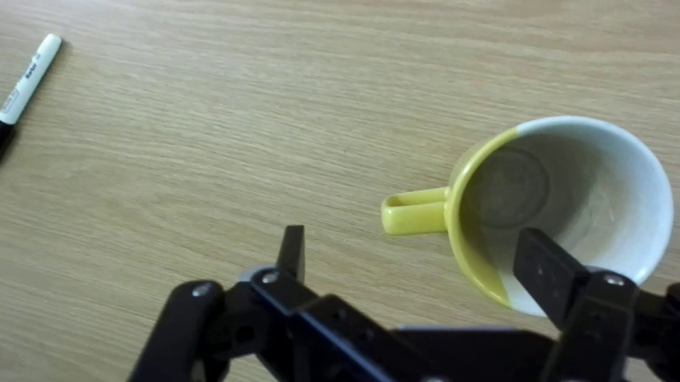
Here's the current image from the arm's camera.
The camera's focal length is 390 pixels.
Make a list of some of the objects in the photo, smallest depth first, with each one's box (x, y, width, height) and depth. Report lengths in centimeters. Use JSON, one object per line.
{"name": "yellow and white mug", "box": [381, 116, 293, 199], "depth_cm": 22.9}
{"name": "white marker pen", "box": [0, 34, 62, 113], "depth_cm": 31.1}

